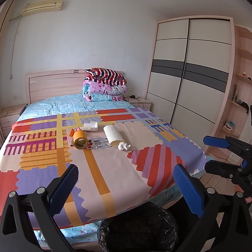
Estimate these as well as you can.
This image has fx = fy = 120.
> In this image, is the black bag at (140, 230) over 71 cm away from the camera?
no
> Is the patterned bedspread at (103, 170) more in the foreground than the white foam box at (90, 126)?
yes
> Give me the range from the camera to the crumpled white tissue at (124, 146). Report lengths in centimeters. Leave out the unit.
39
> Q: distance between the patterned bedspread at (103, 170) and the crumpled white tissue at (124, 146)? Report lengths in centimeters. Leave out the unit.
11
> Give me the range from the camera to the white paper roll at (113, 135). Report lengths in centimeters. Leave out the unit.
41
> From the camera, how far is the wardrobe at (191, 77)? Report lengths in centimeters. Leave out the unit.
165
